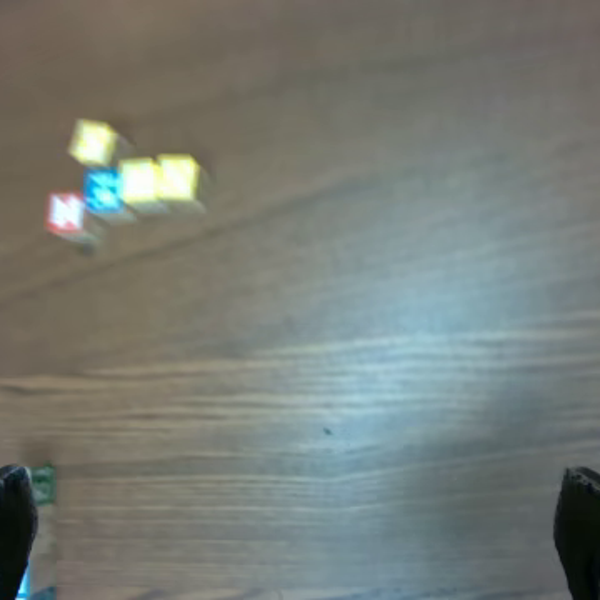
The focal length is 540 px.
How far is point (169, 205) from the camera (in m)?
0.422
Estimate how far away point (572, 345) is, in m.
0.344
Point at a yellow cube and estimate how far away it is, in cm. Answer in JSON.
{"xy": [94, 140], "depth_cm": 42.5}
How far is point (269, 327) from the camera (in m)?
0.397
